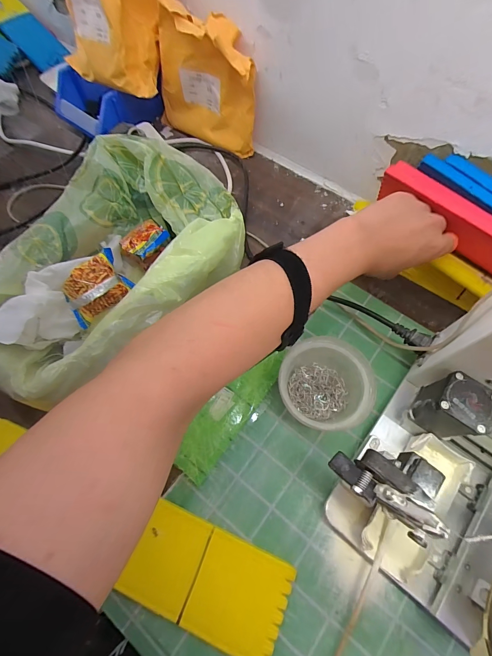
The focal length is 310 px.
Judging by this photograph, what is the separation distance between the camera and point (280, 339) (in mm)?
260

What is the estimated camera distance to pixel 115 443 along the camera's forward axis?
6.08 inches

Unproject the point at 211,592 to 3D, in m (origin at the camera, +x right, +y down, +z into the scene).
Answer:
(-0.031, 0.244, 0.285)

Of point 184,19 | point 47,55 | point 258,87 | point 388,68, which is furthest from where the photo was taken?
point 47,55

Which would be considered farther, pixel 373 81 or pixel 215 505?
pixel 373 81

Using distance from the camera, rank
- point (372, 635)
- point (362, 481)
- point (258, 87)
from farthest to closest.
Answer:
point (258, 87) → point (372, 635) → point (362, 481)

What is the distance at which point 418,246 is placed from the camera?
1.036ft

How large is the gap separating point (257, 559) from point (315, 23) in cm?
57.8

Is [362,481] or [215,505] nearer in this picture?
[362,481]

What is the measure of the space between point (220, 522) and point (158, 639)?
106 millimetres

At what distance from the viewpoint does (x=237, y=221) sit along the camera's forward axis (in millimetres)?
350

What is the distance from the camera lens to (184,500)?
0.327 meters

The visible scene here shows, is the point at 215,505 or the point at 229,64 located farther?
the point at 229,64

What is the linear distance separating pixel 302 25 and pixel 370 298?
13.33 inches

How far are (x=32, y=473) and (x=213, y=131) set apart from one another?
555 mm

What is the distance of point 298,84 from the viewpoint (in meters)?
0.421

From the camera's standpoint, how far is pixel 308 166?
20.20 inches

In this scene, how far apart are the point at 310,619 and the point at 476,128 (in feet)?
1.712

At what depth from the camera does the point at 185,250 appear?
0.324 m

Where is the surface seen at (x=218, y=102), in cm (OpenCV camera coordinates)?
(-4.3, -35.4, 48.6)

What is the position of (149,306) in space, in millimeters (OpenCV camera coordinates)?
(-95, -21, 307)

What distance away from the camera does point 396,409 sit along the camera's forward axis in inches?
13.54

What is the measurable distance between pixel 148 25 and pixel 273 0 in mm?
200
